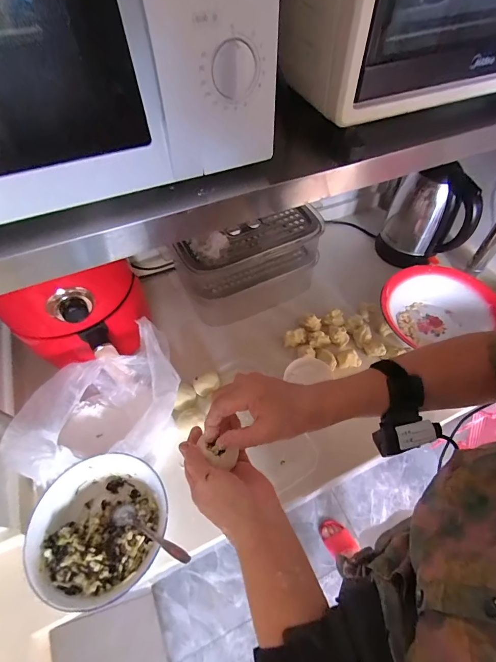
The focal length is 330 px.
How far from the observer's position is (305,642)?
24.0cm

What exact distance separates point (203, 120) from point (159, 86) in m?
0.04

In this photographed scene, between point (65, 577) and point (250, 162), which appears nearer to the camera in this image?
point (250, 162)

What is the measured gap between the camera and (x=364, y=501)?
4.077 feet

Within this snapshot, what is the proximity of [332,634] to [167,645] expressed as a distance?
1.14 m

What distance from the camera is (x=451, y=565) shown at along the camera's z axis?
0.23 m

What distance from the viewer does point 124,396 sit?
59.2 cm

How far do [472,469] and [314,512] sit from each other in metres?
1.13

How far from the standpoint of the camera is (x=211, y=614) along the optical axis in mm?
1092

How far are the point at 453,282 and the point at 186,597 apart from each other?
1293 millimetres

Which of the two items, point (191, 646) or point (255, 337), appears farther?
point (191, 646)

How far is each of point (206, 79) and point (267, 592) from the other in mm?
426

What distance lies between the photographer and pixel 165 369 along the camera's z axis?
0.58 m

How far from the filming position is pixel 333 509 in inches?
48.85

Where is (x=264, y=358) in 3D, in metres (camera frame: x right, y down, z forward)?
(0.036, 0.059, 0.678)

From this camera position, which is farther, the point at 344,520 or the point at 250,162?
the point at 344,520

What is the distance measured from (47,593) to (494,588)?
0.52 metres

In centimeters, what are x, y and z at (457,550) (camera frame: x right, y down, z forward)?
(16.1, 16.9, 24.0)

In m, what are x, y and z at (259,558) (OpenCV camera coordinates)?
(0.010, 0.196, 0.276)

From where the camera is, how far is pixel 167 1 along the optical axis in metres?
0.23

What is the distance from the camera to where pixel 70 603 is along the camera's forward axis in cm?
43.0

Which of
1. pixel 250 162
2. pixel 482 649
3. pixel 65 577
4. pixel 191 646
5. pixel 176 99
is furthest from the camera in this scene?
pixel 191 646

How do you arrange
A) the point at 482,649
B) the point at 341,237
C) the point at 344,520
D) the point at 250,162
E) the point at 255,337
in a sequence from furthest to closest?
the point at 344,520 > the point at 341,237 > the point at 255,337 > the point at 250,162 > the point at 482,649
